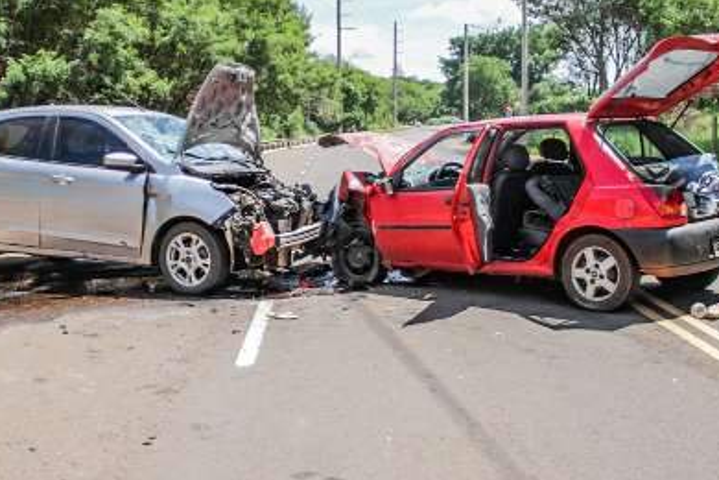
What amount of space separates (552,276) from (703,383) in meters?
2.41

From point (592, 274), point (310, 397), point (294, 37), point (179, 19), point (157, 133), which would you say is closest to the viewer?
point (310, 397)

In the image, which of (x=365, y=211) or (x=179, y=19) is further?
(x=179, y=19)

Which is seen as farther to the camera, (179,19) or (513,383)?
(179,19)

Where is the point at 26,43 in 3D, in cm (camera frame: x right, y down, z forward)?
(-812, -479, 2353)

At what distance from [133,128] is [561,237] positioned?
4.23m

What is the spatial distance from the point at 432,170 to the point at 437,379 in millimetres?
3597

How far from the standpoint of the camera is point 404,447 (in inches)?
197

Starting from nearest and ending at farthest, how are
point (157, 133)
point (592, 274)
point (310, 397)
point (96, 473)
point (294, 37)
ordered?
point (96, 473)
point (310, 397)
point (592, 274)
point (157, 133)
point (294, 37)

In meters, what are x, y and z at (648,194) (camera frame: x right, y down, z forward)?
(2.28, -0.36, 7.93)

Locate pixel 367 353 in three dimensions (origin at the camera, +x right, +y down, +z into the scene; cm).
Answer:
(6, 80, 698)

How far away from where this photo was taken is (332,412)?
5574mm

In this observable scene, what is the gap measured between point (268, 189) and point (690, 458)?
5.75 metres

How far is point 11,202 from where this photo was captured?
953 cm

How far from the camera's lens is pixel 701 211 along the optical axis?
8.18 metres

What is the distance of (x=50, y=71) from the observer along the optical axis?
2147 cm

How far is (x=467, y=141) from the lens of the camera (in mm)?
9047

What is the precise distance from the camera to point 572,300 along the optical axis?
840 centimetres

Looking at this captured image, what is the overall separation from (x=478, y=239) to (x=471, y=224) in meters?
0.21

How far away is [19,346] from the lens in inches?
283

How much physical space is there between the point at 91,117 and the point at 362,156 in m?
32.7

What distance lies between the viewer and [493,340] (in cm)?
733
